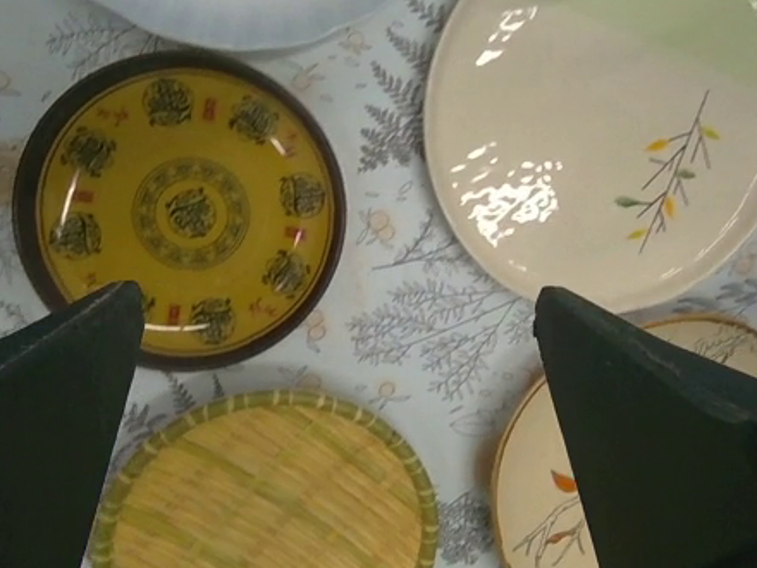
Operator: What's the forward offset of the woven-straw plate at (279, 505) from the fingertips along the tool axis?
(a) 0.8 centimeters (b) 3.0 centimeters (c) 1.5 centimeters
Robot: (b)
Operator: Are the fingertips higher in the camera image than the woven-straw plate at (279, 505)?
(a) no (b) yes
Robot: (b)
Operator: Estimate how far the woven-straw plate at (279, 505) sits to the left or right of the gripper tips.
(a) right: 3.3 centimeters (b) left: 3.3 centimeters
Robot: (b)
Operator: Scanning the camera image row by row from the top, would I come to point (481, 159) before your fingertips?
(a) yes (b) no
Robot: (a)
